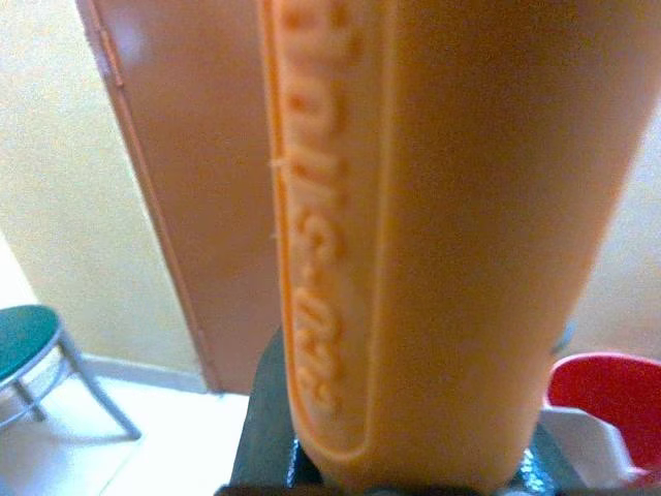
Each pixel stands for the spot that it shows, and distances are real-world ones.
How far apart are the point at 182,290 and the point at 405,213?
109.5 cm

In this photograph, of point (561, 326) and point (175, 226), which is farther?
point (175, 226)

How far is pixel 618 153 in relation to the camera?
1.95 inches

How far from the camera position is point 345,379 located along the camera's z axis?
64 millimetres

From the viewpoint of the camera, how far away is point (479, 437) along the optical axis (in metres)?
0.06

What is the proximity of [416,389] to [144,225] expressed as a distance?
1074 mm

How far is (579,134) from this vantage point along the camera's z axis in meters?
0.05

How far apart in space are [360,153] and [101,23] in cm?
96.2

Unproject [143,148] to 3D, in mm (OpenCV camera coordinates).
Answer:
(-415, -213, 899)

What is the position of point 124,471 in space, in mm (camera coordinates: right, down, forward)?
(-535, 558, 1056)

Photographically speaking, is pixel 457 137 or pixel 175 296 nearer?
pixel 457 137

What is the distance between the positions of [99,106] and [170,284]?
1.438ft

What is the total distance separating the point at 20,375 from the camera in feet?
2.78

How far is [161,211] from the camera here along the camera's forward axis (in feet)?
3.17

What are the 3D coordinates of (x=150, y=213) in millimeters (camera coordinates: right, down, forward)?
(-433, -81, 974)

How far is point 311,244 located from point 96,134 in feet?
3.46

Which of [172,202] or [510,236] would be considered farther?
[172,202]

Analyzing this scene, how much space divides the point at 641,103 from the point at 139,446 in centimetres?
132.0

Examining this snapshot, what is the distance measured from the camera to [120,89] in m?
0.85

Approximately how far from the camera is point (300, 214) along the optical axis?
0.06 m

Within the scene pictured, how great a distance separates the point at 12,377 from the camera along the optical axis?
2.758ft
